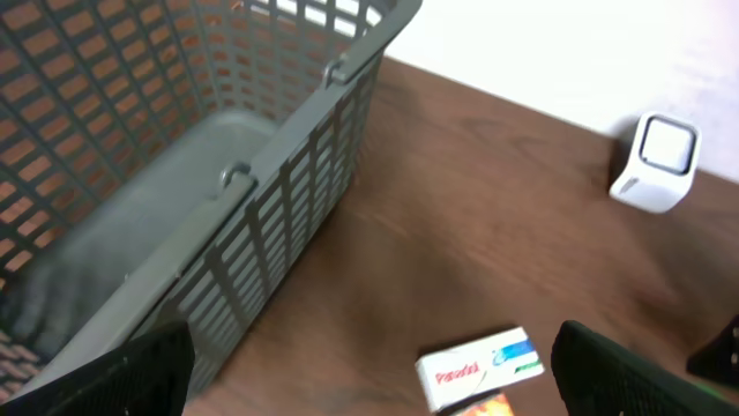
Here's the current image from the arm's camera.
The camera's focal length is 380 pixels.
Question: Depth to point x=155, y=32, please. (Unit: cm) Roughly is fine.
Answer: 41 centimetres

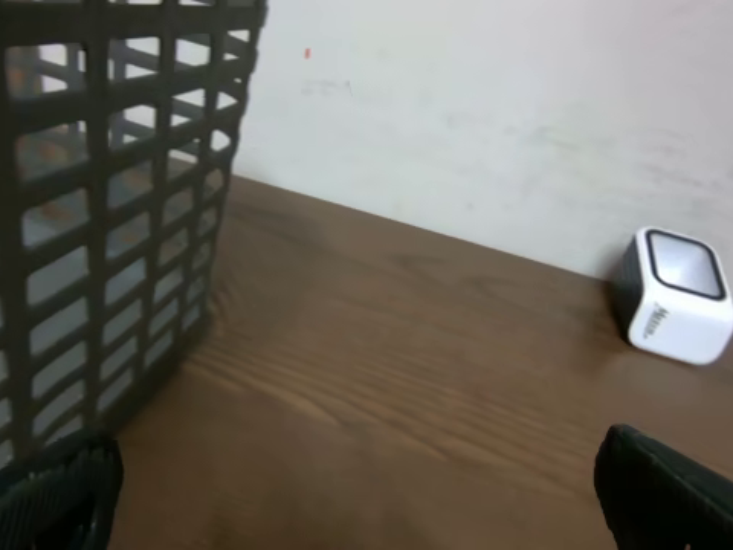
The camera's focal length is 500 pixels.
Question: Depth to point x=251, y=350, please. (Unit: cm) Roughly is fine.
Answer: 37 centimetres

